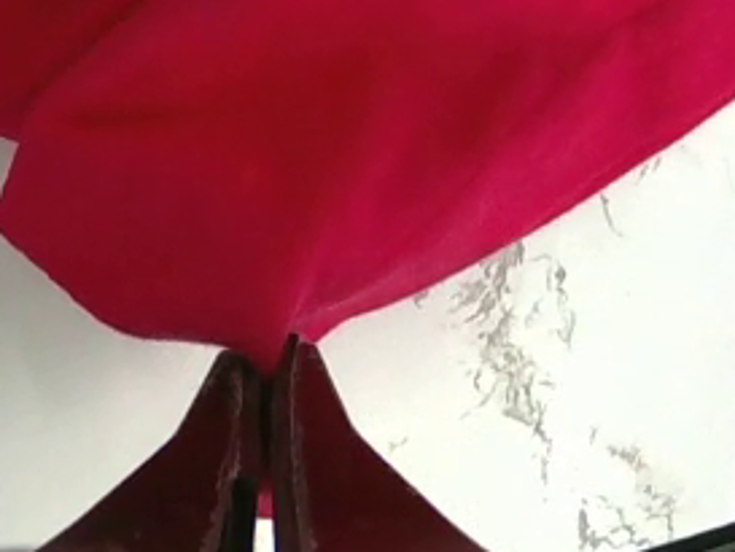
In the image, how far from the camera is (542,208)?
18.5 centimetres

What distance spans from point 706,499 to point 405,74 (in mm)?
134

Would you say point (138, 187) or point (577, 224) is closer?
point (138, 187)

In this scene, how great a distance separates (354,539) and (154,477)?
23 mm

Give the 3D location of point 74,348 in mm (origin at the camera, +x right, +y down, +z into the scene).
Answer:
(-47, 11, 165)

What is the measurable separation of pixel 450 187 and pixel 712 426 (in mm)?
99

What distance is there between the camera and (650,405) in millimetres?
223

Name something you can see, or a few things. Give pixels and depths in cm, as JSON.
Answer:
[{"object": "red cloth", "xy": [208, 238], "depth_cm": 15.1}]

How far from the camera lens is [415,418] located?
200 millimetres

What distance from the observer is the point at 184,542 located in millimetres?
81

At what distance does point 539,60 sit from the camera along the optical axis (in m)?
0.172

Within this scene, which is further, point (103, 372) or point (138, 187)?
point (103, 372)

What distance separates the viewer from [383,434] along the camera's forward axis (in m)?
0.198

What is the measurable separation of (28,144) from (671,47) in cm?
10.7

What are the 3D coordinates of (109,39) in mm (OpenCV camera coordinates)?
(-35, -32, 141)

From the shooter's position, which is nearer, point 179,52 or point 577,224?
point 179,52

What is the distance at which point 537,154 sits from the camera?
0.176 m

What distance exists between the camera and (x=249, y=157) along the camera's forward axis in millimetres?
152
